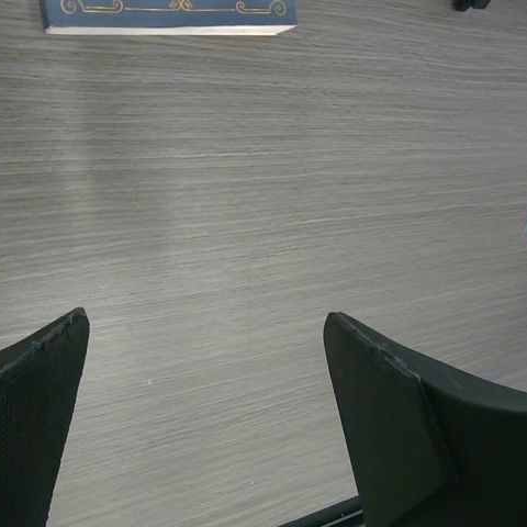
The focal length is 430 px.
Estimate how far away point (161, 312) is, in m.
0.299
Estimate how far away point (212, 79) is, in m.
0.276
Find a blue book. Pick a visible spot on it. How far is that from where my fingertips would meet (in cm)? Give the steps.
Where the fingertips would meet: pixel (209, 318), depth ≈ 14.9 cm
Blue book: pixel (66, 17), depth ≈ 22.1 cm
Forward = object depth − fingertip depth = 22.1 − 14.9 = 7.2 cm
Right of the fingertips ≈ -7.6 cm
Down from the fingertips ≈ -14.7 cm
Total distance = √(forward² + right² + down²) = √(7.2² + (-7.6)² + (-14.7)²) = 18.0 cm
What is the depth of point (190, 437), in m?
0.332
